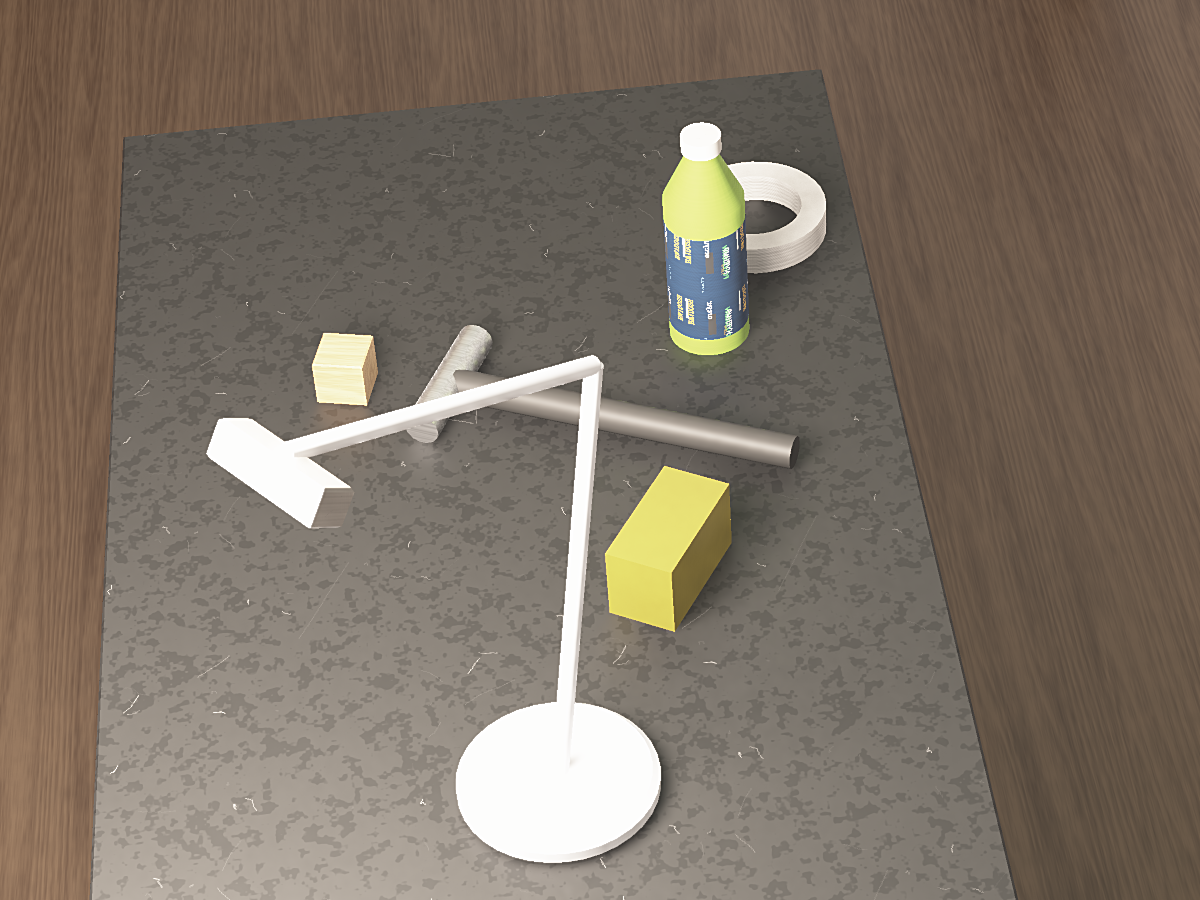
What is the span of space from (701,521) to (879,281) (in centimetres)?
127.8

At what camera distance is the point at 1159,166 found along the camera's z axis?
3615 mm

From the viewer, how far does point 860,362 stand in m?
2.463

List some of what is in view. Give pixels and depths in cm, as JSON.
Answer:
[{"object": "block", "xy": [668, 548], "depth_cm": 223.9}, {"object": "bottle", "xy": [705, 247], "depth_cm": 241.0}]

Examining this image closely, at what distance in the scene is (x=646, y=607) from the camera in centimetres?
225.5

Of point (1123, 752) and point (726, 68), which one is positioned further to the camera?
point (726, 68)

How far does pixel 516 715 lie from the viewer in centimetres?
218.2

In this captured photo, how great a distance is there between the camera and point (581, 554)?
80.16 inches

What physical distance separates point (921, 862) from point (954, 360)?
1.358m

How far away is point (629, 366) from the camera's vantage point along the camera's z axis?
8.121ft

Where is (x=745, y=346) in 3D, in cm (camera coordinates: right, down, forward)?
(11.2, -8.0, 248.5)

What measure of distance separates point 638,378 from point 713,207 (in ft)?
0.507

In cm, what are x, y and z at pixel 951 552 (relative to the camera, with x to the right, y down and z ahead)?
(34.5, 10.1, 317.1)

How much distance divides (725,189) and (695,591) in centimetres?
31.6

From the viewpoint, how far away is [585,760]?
2.148 m

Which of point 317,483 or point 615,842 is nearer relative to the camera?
point 317,483

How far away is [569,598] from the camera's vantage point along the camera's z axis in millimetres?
2057

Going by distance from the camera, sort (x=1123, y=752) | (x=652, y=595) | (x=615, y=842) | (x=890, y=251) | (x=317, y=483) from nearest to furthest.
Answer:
1. (x=317, y=483)
2. (x=615, y=842)
3. (x=652, y=595)
4. (x=1123, y=752)
5. (x=890, y=251)
